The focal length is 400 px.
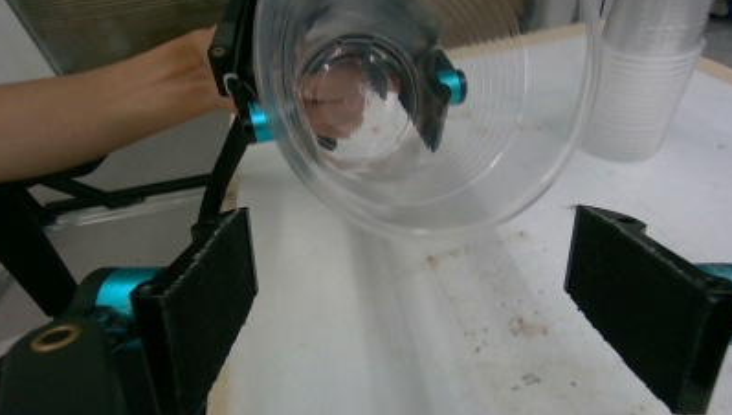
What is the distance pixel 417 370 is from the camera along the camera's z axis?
0.725 feet

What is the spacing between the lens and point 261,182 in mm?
376

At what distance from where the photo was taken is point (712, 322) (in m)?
0.062

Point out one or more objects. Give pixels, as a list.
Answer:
- cup [421,111]

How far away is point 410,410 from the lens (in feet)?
0.674

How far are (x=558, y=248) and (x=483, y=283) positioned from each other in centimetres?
6.1

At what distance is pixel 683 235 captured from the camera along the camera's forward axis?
266mm

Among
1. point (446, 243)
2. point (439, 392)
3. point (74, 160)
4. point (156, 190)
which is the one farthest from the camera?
point (156, 190)

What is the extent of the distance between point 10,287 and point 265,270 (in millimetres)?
1654

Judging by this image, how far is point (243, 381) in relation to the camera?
23.0 cm

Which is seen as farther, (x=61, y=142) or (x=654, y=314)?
(x=61, y=142)

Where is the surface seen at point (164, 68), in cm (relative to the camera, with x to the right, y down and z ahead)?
(-15.4, -10.6, 30.4)

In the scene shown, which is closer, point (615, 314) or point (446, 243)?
point (615, 314)

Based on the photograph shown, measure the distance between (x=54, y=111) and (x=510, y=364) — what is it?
1.237 ft

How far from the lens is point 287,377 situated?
0.748ft

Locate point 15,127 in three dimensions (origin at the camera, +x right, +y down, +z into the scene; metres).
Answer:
(-0.279, -0.064, 0.317)

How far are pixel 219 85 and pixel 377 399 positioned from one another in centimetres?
17.6

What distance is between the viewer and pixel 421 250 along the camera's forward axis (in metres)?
0.287
